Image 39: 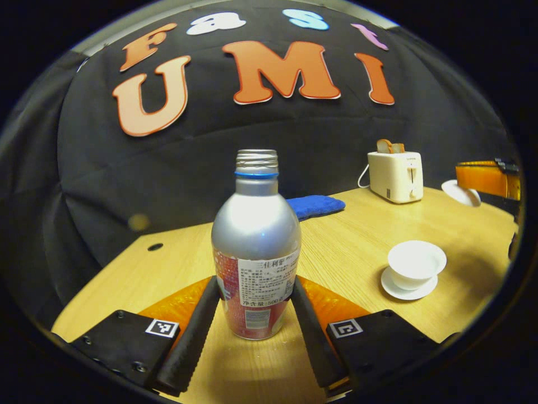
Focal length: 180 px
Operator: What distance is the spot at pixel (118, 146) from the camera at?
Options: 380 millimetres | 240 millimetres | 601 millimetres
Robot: 380 millimetres
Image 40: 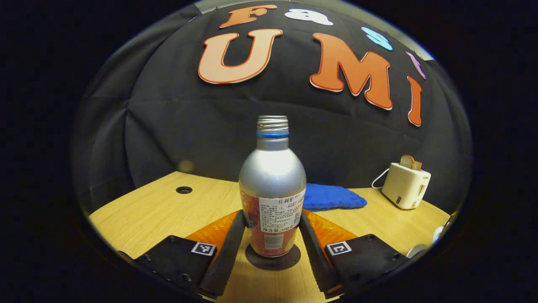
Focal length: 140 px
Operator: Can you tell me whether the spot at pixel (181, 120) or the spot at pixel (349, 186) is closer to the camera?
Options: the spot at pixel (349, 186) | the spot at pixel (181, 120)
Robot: the spot at pixel (181, 120)
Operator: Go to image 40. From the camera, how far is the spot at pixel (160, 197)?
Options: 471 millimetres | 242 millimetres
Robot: 242 millimetres
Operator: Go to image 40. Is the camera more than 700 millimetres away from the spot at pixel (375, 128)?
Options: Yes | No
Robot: No
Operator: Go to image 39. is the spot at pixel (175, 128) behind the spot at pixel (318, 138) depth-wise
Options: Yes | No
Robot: No
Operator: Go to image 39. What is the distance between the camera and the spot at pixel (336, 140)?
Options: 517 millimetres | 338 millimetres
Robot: 517 millimetres
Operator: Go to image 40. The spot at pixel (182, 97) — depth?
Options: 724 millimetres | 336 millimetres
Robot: 336 millimetres
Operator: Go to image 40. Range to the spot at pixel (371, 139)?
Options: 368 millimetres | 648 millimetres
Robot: 368 millimetres
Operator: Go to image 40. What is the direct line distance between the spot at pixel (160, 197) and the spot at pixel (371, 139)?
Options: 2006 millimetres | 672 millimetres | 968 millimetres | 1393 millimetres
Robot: 672 millimetres
